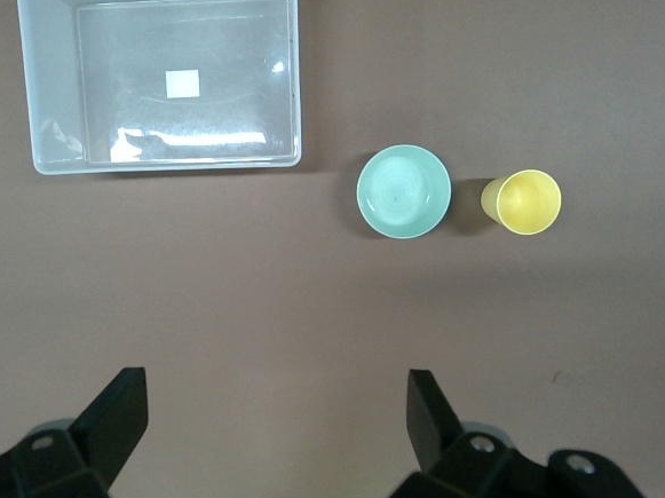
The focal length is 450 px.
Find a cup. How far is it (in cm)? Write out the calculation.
Position in the image: (527, 202)
Edge pixels: (512, 174), (532, 234)
Size in the image = √((532 − 512)² + (234 − 174)²) = 63 px
Real size ≈ 8.2 cm
Depth = focal length × real size / size in the image = 450 × 8.2 / 63 = 58.6 cm
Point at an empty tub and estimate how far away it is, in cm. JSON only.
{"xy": [232, 74], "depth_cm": 59.8}
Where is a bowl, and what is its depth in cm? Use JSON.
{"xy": [403, 191], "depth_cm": 60.9}
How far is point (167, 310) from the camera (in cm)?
64.2
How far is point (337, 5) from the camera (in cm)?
58.4
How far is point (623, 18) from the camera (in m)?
0.574
